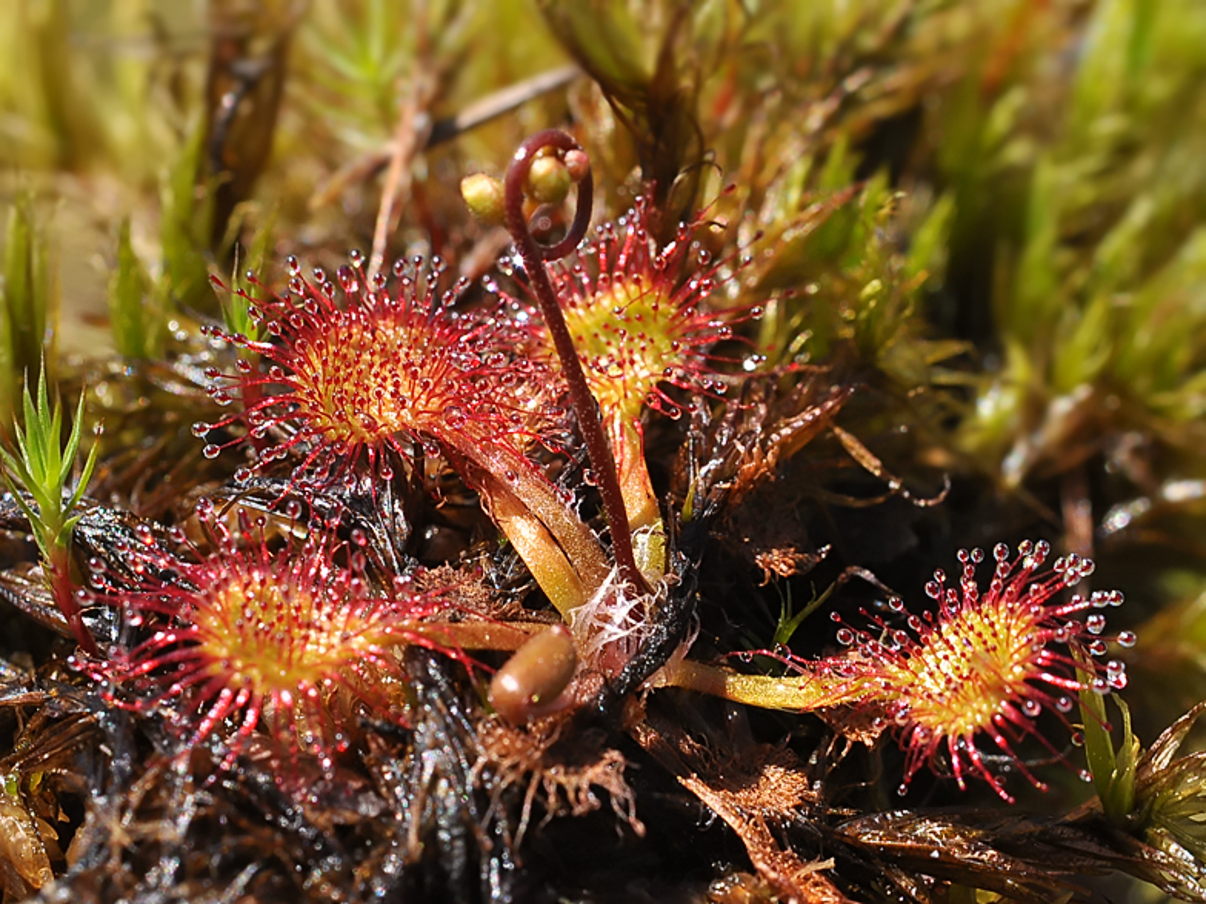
Query: Camera distance of the small green sprout located at (1109,757)?
Result: Approx. 3.2in.
